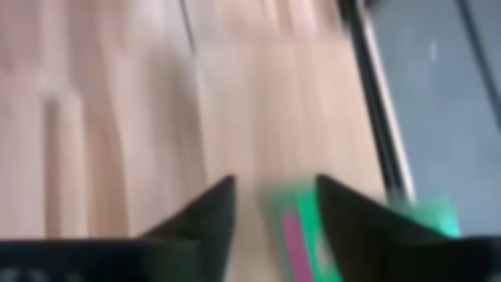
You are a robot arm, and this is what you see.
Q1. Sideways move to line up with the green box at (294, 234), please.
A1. Roughly 0.029 m right for the green box at (294, 234).

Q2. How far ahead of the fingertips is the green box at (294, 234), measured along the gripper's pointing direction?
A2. 0.117 m.

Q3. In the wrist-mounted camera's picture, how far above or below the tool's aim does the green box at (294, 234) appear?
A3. Should be 0.127 m down.

